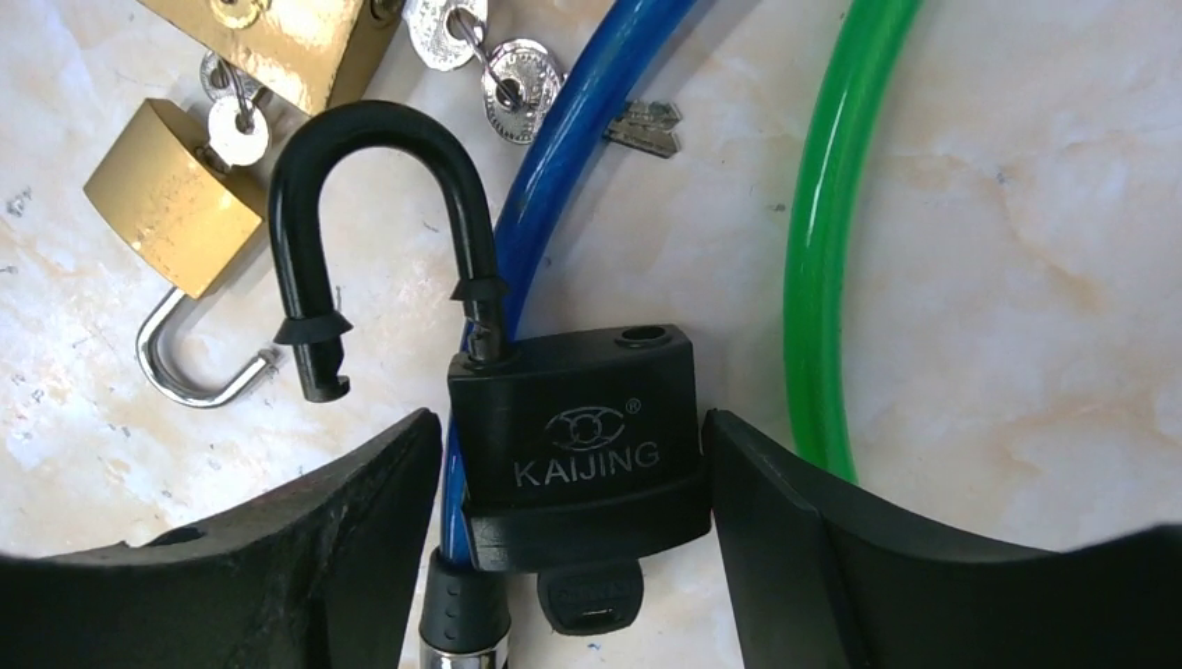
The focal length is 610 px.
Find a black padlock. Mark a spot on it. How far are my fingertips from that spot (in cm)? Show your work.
Where the fingertips would meet: at (575, 422), depth ≈ 14.9 cm
Black padlock: at (576, 414), depth ≈ 12.5 cm
Ahead = object depth − fingertip depth = 12.5 − 14.9 = -2.4 cm
Right of the fingertips ≈ 0.1 cm
Down from the fingertips ≈ -0.5 cm
Total distance = √(ahead² + right² + down²) = √((-2.4)² + 0.1² + (-0.5)²) = 2.5 cm
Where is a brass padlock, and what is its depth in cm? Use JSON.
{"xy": [305, 45], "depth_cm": 12.2}
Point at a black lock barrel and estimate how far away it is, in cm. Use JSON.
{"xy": [367, 124], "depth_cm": 10.4}
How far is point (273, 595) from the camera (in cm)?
6.9
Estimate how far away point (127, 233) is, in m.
0.144
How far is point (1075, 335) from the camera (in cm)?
13.5
